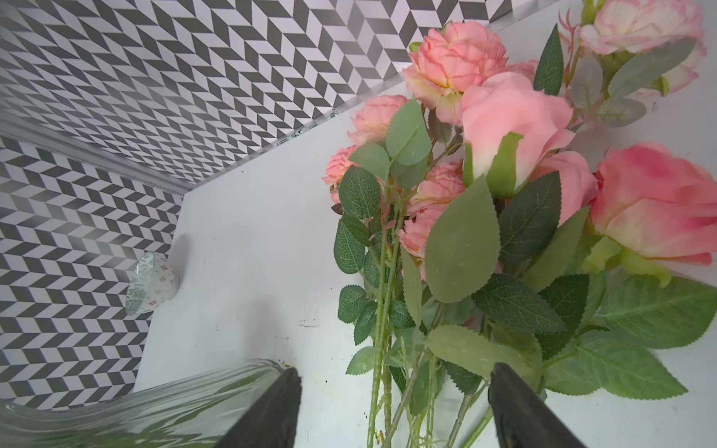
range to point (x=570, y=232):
13.9 centimetres
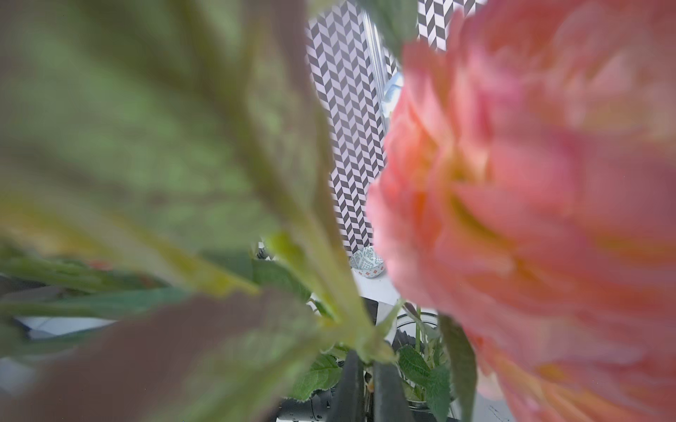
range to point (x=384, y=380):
7.0 centimetres
